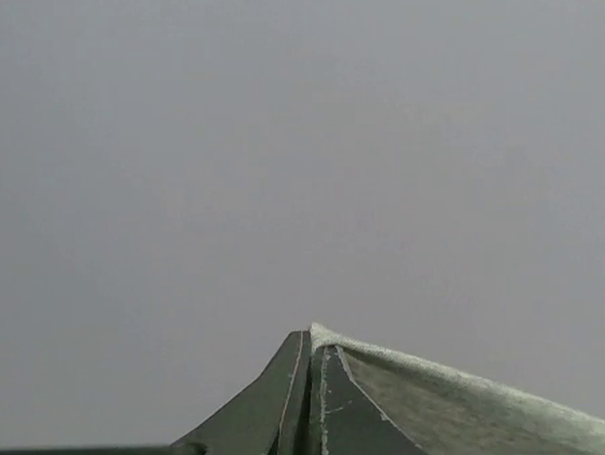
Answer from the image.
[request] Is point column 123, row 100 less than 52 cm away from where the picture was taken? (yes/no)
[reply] yes
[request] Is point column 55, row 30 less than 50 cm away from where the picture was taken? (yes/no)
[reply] yes
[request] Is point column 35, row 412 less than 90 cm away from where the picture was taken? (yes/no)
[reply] yes
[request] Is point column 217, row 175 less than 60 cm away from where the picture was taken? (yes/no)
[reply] yes
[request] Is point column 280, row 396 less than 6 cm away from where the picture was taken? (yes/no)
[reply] no
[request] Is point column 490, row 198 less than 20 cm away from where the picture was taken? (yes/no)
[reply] no
